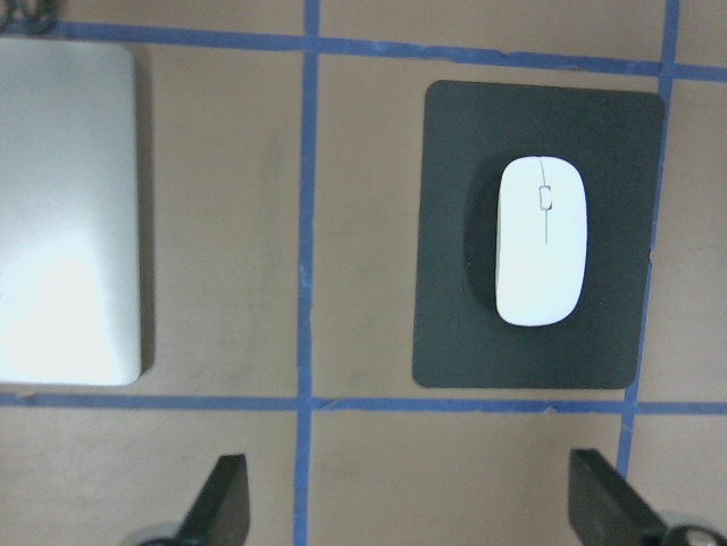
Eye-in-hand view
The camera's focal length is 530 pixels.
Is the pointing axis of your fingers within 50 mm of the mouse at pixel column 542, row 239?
No
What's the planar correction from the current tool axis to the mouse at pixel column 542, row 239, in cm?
10.0 cm right, 5.9 cm up
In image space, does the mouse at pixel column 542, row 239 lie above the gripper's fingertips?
Yes
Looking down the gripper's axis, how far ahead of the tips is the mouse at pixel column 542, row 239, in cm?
18.4 cm
